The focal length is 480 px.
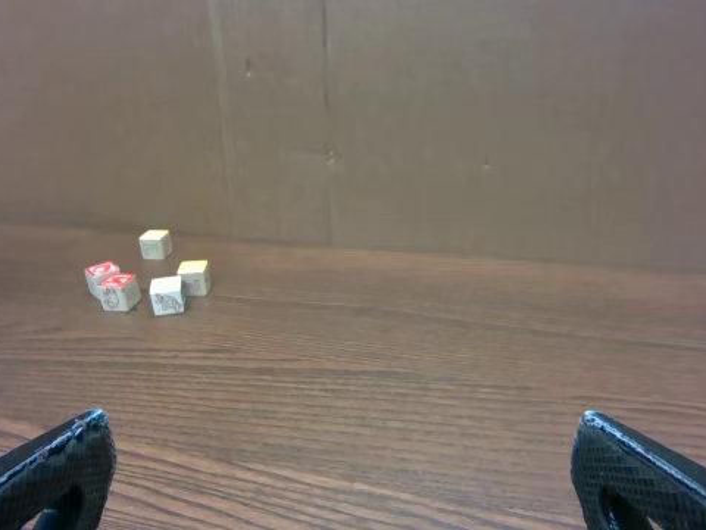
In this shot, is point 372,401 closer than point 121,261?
Yes

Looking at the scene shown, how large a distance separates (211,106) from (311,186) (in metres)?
0.165

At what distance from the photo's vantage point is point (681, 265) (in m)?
0.567

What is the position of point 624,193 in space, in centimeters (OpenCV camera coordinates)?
(30.8, -8.1, 54.7)

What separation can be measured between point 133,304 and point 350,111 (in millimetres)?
333

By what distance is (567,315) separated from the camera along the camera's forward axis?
487 mm

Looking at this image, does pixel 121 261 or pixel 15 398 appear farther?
pixel 121 261

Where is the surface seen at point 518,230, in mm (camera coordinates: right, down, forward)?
(203, -43, 592)

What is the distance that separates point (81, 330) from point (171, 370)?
0.130 metres

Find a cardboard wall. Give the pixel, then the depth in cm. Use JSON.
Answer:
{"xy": [464, 119], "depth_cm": 55.1}

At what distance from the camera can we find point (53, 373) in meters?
0.409

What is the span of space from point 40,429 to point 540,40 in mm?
580

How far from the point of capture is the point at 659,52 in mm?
482

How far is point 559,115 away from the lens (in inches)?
20.78

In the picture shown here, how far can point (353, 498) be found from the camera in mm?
296

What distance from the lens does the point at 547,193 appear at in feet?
1.857

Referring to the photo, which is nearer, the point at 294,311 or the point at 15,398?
the point at 15,398

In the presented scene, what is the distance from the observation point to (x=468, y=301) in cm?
51.3
